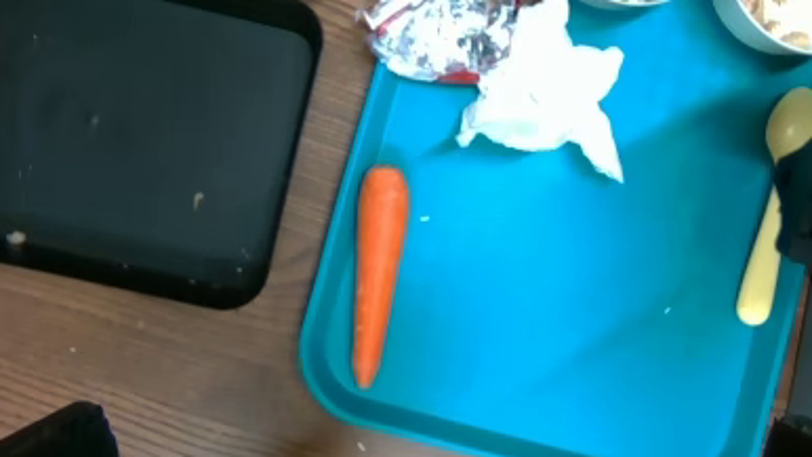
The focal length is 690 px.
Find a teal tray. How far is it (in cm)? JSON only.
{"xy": [575, 365], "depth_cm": 44.1}
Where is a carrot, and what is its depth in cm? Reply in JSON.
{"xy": [383, 196], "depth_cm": 40.8}
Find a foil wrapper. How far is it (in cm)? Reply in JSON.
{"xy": [440, 22], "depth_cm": 41.4}
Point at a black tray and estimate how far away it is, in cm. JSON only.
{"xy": [51, 114], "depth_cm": 41.9}
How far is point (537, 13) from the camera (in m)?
0.411
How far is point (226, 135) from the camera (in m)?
0.428
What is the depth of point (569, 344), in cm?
44.1
